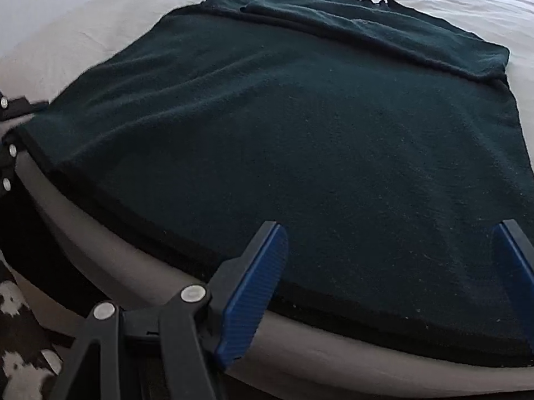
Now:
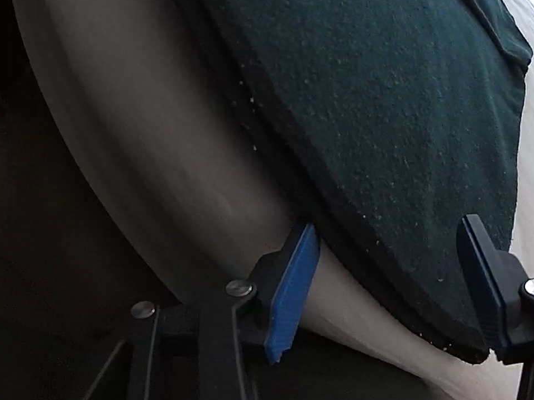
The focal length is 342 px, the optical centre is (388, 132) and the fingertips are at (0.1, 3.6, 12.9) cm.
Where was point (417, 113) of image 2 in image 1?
[417, 212]
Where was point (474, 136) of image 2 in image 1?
[479, 186]
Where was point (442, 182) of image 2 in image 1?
[465, 249]
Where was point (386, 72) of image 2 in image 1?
[375, 202]
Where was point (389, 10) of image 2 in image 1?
[352, 146]
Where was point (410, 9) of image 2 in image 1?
[370, 128]
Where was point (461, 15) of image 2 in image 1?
[421, 83]
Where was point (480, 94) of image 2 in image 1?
[470, 142]
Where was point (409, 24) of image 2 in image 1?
[376, 143]
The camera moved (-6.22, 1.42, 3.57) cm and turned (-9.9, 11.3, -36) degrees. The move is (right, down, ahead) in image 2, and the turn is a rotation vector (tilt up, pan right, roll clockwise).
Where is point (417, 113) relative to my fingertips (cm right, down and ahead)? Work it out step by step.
Match in image 1: (417, 212)
Lens distortion: small
With the camera's turn undone = (417, 212) rotated by (9.9, -11.3, 36) degrees = (319, 137)
Disparity in x = 319 - 417 = -98 px
Pixels from centre = 319 - 388 = -69 px
Depth = (focal length * move right - pixels from centre * move ahead) / disparity = (342 * (-6.22) - (-69) * 3.57) / (-98) = (-2127.24 - (-246.33)) / (-98) = -1880.91 / (-98) = 19.2 cm
Right of the camera = (x - centre x) * depth / focal length = (417 - 388) * 19.2 / 342 = 1.6 cm
Down from the camera = (y - centre y) * depth / focal length = (113 - 132) * 19.2 / 342 = -1.1 cm
Offset = (right, down, depth) - fingertips = (1.6, -1.1, 19.2) - (0.1, 3.6, 12.9) = (1.5, -4.7, 6.3) cm
Between the fingers? no
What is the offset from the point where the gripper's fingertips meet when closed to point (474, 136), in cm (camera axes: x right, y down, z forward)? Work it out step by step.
Match in image 1: (479, 186)
Lens distortion: small
With the camera's turn undone = (479, 186) rotated by (9.9, -11.3, 36) degrees = (383, 150)
Disparity in x = 383 - 474 = -91 px
Pixels from centre = 383 - 388 = -5 px
Depth = (focal length * move right - pixels from centre * move ahead) / disparity = (342 * (-6.22) - (-5) * 3.57) / (-91) = (-2127.24 - (-17.85)) / (-91) = -2109.39 / (-91) = 23.2 cm
Right of the camera = (x - centre x) * depth / focal length = (474 - 388) * 23.2 / 342 = 5.8 cm
Down from the camera = (y - centre y) * depth / focal length = (136 - 132) * 23.2 / 342 = 0.3 cm
Offset = (right, down, depth) - fingertips = (5.8, 0.3, 23.2) - (0.1, 3.6, 12.9) = (5.7, -3.3, 10.3) cm
Between the fingers? no
